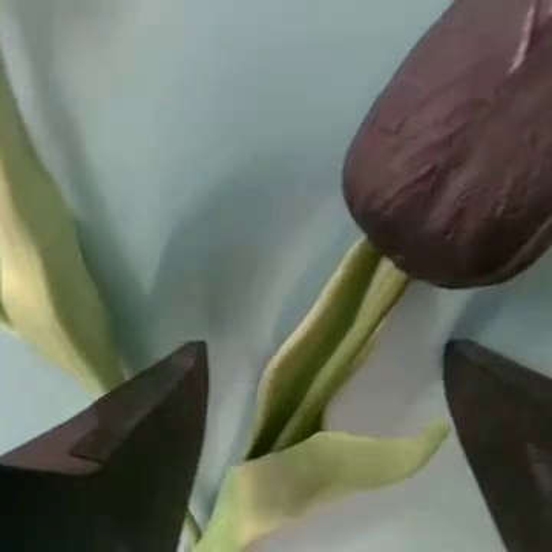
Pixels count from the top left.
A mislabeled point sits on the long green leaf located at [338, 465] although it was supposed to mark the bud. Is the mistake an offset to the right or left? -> Left.
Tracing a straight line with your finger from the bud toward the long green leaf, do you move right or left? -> Left.
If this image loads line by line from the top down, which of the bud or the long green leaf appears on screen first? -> The bud.
